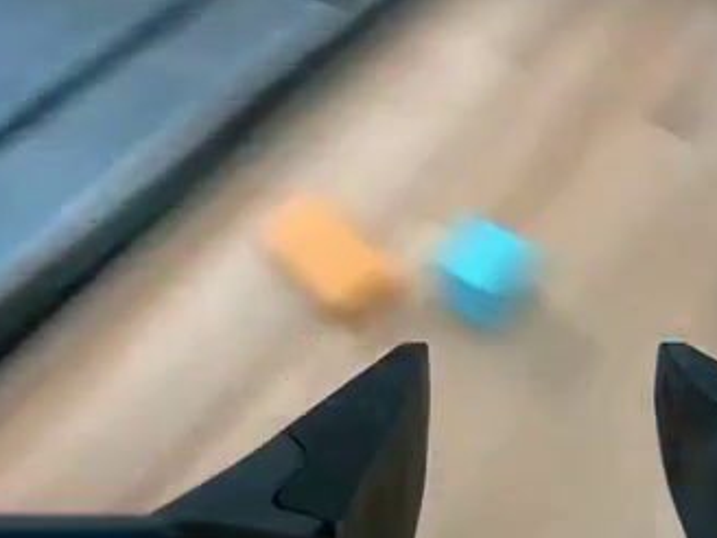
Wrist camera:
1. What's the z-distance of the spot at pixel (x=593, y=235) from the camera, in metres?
About 0.311m.
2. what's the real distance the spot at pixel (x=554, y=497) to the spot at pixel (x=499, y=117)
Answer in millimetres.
About 199mm.
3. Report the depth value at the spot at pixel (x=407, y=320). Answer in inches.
About 12.0in.
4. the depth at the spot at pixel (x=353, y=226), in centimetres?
About 31.9cm.
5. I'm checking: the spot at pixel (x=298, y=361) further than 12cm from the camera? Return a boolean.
True
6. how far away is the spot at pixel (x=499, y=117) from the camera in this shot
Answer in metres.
About 0.364m.
